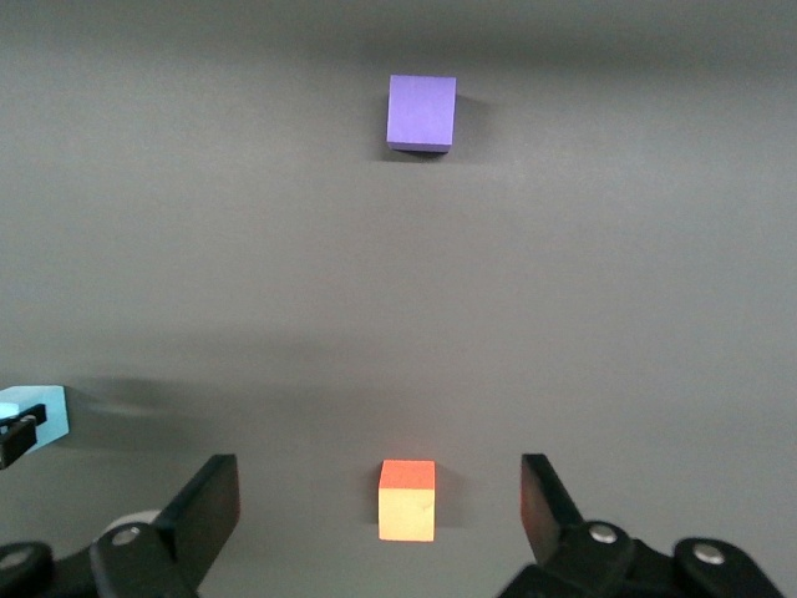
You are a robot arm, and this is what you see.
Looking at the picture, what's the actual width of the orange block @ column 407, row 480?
About 5.9cm
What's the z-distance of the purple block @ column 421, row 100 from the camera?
About 44.3cm
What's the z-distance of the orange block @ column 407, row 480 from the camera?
About 53.0cm
